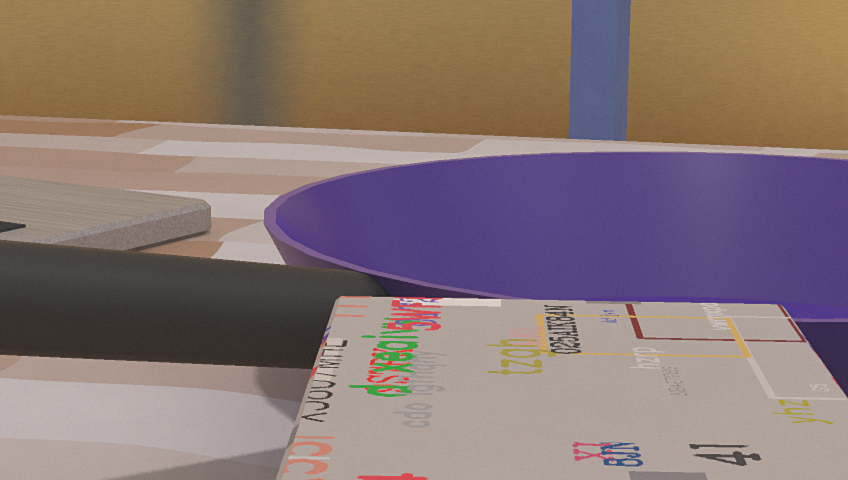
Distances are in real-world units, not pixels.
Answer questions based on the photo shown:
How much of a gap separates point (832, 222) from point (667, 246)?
51 millimetres

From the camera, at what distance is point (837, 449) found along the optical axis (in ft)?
0.681

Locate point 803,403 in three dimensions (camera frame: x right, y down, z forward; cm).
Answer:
(4.4, 1.9, 22.6)

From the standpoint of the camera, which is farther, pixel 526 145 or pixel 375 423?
pixel 526 145

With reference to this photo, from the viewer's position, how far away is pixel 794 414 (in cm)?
22.1

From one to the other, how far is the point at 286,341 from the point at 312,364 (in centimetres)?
1.3

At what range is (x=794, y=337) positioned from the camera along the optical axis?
0.846 feet

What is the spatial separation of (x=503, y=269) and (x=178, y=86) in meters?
2.629

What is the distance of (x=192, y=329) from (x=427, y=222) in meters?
0.195

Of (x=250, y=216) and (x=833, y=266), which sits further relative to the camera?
(x=250, y=216)

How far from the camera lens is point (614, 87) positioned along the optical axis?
2.298 meters

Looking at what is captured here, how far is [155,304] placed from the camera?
38.5 cm

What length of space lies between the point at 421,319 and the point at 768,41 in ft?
10.813

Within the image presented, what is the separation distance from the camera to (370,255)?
55.3cm

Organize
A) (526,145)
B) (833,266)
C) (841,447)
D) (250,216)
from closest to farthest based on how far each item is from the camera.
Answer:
(841,447) < (833,266) < (250,216) < (526,145)

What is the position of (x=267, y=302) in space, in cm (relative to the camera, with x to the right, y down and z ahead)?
(-3.2, 1.3, 40.3)

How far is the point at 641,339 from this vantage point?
256mm

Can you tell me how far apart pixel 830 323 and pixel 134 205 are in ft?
1.209

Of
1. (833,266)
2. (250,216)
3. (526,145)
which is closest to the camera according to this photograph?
(833,266)

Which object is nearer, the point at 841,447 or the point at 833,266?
the point at 841,447

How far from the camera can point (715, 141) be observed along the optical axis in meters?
3.487

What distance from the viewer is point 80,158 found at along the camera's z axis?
899 mm

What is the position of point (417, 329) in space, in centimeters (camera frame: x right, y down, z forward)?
(-0.1, 1.2, 25.9)
